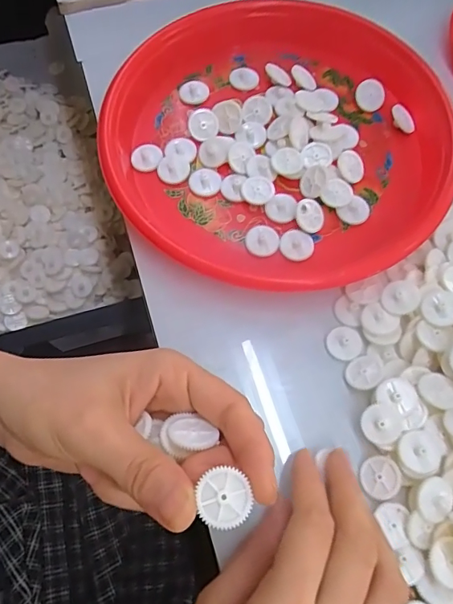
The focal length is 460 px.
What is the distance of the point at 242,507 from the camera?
0.567ft

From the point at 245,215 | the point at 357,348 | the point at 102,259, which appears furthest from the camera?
the point at 102,259

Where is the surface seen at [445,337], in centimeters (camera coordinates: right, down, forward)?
(12.3, 2.0, 25.9)

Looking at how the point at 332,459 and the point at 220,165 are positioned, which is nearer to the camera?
the point at 332,459

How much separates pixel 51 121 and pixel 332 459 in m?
0.531

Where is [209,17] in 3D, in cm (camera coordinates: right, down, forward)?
(-1.3, -21.2, 34.2)

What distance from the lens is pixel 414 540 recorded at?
0.234 meters

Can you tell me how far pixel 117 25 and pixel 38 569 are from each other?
412mm

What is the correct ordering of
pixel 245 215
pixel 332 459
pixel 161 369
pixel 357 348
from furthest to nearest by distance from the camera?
pixel 245 215 > pixel 357 348 > pixel 332 459 > pixel 161 369

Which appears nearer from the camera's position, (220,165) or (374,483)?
(374,483)

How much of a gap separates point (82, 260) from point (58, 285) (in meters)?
0.036

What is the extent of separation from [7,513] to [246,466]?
17.5 cm

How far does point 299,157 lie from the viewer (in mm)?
316

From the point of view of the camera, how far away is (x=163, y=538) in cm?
32.4

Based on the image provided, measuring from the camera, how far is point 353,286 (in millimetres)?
286

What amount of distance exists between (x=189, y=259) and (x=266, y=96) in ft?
0.500

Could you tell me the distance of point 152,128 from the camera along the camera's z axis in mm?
340

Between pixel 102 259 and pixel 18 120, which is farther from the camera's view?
pixel 18 120

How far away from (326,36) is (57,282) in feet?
1.099

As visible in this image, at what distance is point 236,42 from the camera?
351 mm

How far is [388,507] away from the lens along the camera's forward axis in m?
0.239

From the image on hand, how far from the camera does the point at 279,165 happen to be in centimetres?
31.6

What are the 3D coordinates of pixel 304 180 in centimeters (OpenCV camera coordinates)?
(5.3, -8.3, 31.4)
